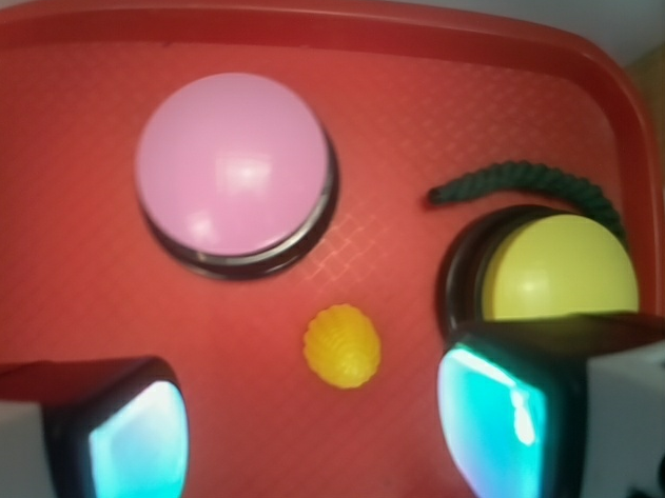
**Next, the distance between the spot at (x=535, y=234) and the pink button at pixel (x=233, y=164). Roughly is fine.**
5 inches

**Let me know the depth of the spot at (x=191, y=344). Roughly is fine.**
6 inches

**Identify whichever of the pink button at pixel (x=233, y=164) and the spot at (x=171, y=358) lies farther from the camera.**
The spot at (x=171, y=358)

**Give me the depth of the spot at (x=214, y=57). Roughly is fine.**
6 inches

